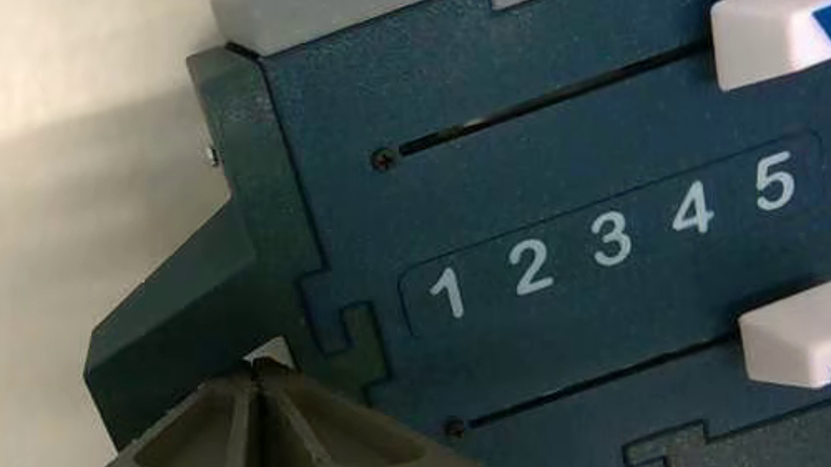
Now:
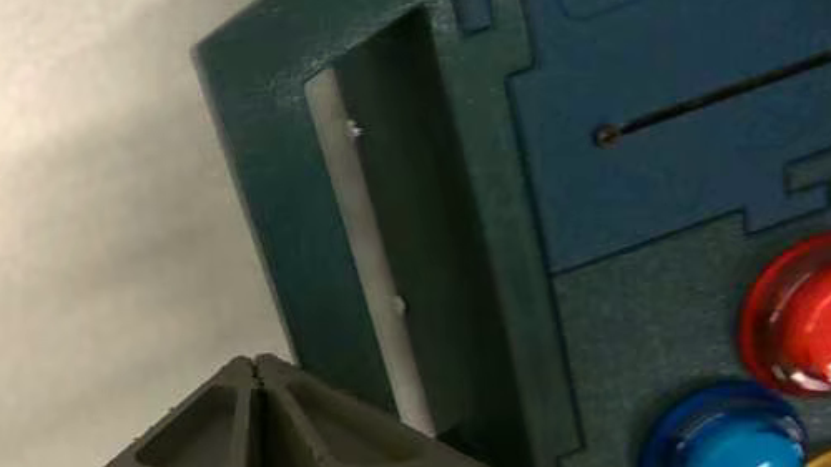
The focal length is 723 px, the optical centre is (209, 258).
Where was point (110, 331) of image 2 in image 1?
hidden
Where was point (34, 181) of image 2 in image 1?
hidden
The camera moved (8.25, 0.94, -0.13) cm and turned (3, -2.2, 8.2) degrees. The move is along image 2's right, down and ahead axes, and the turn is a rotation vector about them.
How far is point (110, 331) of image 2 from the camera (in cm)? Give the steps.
Match in image 1: hidden, so can't triangulate
Depth by eye ≈ 20.3 cm
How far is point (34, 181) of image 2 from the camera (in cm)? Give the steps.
Match in image 1: hidden, so can't triangulate
Depth by eye ≈ 19.1 cm
